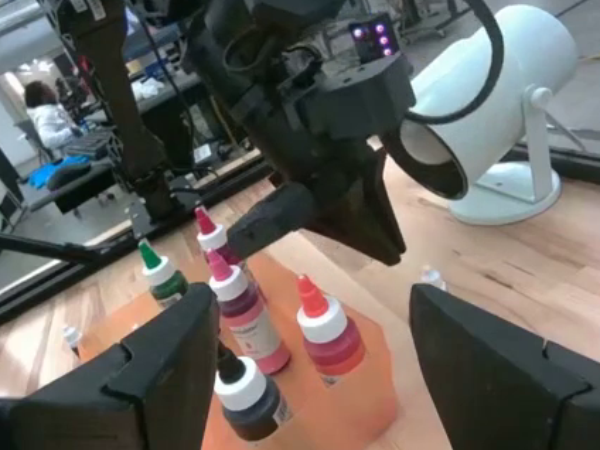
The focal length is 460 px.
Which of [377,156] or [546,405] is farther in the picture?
[377,156]

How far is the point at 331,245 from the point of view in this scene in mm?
524

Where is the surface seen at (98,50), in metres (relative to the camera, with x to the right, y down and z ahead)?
(-0.234, -0.202, 0.514)

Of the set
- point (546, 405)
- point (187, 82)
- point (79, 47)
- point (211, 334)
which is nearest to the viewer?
point (546, 405)

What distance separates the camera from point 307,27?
0.233 m

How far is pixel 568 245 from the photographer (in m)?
0.383

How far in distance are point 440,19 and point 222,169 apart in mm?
4025

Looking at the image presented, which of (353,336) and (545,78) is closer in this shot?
(353,336)

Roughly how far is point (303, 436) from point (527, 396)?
0.713 feet

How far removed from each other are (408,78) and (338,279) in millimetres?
236

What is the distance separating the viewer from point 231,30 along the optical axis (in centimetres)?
24.6

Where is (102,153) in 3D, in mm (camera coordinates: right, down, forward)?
(-539, -195, 1215)

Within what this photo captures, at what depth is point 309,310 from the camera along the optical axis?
0.271 meters

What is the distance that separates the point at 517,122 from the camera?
38.1cm

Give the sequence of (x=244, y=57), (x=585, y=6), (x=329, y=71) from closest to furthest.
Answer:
(x=244, y=57)
(x=329, y=71)
(x=585, y=6)

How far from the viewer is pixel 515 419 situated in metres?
0.070

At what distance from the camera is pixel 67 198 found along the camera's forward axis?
1132 millimetres

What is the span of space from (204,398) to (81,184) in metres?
1.169

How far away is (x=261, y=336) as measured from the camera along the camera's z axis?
1.196 ft

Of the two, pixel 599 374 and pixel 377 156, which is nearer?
pixel 599 374

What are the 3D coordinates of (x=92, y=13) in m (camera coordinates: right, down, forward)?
(-0.224, -0.228, 0.478)

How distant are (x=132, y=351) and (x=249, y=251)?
202mm

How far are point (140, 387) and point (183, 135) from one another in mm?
1332
